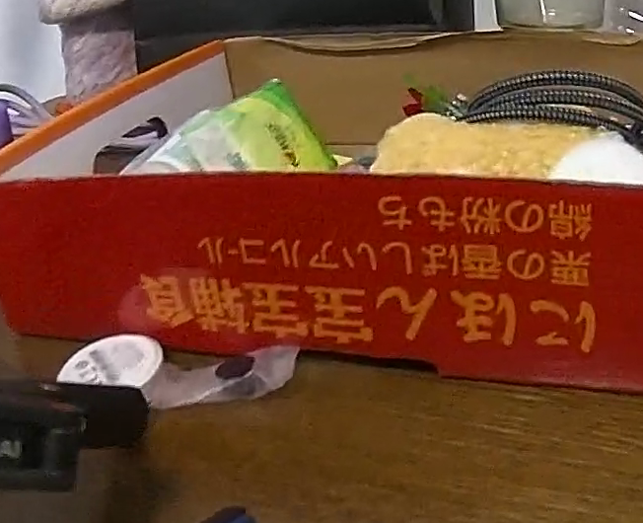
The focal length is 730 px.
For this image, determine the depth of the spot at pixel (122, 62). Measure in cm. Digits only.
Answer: 63.0
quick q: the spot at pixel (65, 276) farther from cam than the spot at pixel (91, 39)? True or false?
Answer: False
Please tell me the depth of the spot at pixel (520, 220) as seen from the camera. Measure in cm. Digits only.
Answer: 18.8
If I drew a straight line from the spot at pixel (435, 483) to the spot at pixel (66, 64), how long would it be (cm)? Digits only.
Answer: 58.7
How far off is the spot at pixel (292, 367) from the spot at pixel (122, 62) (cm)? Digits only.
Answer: 48.0
